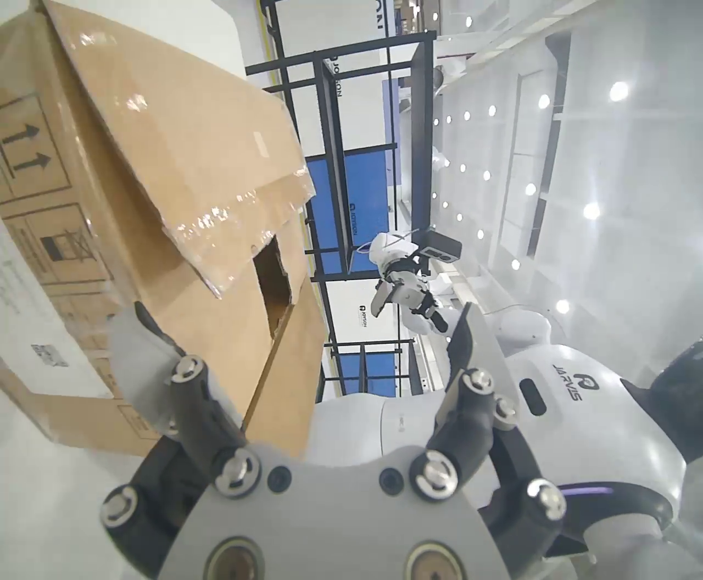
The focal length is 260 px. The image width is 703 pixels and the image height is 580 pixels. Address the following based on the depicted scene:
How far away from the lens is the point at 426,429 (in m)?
0.466

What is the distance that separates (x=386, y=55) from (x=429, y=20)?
3.550 metres

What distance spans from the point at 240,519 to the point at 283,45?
11.367ft

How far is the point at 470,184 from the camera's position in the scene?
19.560 feet

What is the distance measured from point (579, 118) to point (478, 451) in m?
5.533

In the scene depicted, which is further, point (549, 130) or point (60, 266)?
point (549, 130)

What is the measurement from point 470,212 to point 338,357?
4814mm

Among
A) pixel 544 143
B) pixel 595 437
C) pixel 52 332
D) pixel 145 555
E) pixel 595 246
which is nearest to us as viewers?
pixel 145 555

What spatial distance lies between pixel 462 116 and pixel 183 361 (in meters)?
7.686

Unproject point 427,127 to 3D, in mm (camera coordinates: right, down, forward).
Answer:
(307, -561, 862)

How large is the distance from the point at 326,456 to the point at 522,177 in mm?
5949

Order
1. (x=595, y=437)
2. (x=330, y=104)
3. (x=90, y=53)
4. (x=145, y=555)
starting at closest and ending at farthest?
(x=145, y=555), (x=90, y=53), (x=595, y=437), (x=330, y=104)

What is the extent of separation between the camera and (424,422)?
0.477 metres

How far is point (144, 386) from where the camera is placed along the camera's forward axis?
80 mm

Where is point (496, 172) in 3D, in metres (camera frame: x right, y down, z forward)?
(3.272, -2.495, 5.210)

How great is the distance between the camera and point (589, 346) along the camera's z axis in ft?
12.404

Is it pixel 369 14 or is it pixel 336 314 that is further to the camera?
pixel 336 314

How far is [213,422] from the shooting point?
0.235 feet

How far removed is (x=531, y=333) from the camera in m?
0.552

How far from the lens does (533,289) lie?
4.662 meters

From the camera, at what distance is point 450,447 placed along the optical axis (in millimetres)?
66

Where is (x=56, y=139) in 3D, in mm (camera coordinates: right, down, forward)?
(-92, -51, 78)

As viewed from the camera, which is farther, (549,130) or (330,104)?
(549,130)
